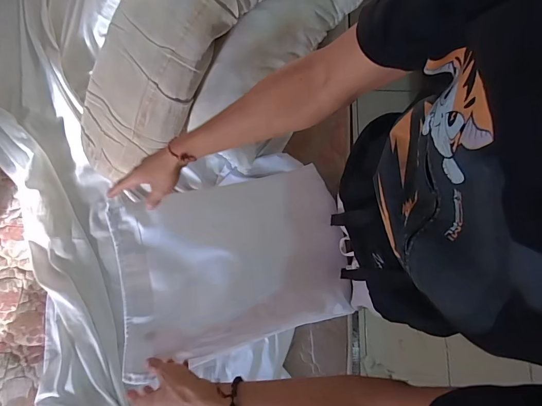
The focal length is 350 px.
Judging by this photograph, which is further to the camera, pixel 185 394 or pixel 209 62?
pixel 209 62

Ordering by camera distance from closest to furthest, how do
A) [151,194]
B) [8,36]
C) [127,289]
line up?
[151,194]
[127,289]
[8,36]

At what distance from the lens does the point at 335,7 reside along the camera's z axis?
0.86 metres

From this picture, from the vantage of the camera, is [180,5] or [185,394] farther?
[180,5]

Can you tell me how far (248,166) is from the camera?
0.84 metres

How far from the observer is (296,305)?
0.73m

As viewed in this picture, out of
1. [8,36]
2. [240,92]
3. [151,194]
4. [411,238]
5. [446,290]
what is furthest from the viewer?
[8,36]

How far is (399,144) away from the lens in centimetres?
45.7

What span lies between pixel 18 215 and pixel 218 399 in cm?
75.5

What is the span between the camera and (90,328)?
0.81m

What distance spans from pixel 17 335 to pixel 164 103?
2.130 feet

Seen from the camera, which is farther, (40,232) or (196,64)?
(40,232)

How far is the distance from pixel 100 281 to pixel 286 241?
0.48 m

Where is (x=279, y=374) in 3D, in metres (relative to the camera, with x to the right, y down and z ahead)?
(0.020, 0.387, 0.783)

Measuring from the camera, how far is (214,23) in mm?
690

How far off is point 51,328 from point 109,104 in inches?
21.20

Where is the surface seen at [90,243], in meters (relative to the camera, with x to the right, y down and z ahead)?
(-0.448, 0.100, 0.865)

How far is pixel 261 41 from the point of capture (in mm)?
784

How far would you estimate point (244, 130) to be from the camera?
473 mm

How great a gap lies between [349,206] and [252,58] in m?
0.43

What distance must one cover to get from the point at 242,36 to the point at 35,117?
1.973ft

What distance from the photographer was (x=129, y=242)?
0.66 m

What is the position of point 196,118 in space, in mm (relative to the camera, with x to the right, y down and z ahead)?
(-174, -197, 812)
